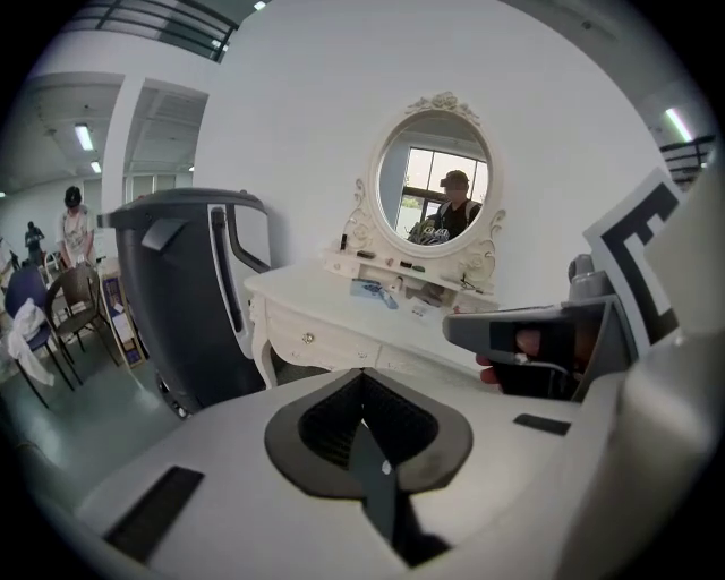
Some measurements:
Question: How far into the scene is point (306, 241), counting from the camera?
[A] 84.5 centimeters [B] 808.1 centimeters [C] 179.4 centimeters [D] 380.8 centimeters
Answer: A

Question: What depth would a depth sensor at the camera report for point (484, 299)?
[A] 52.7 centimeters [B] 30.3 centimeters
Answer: A

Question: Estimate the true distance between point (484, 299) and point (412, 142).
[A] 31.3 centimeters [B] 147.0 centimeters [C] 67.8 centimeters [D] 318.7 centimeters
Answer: C

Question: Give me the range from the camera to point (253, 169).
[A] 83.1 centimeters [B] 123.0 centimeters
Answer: A

